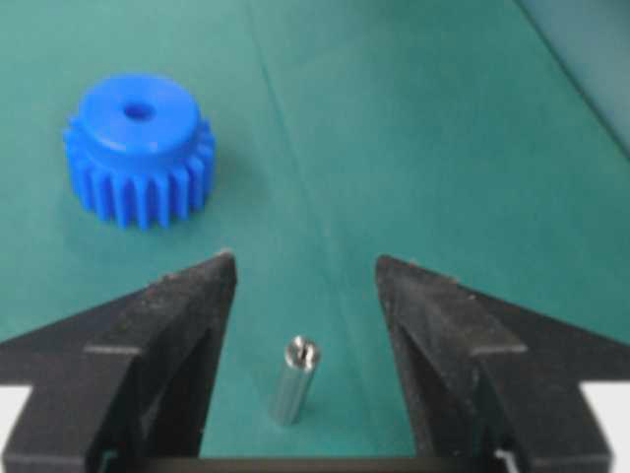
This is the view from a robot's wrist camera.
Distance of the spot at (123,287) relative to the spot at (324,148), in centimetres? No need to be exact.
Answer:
Estimated: 13 cm.
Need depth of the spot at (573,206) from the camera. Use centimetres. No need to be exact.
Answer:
35 cm from the camera.
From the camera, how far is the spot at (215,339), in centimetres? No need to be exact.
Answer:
About 14 cm.
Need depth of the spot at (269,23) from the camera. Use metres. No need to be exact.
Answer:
Somewhere near 0.41 m.
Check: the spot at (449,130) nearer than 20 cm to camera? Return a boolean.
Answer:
False
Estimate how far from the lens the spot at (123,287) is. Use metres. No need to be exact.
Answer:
0.27 m, roughly.
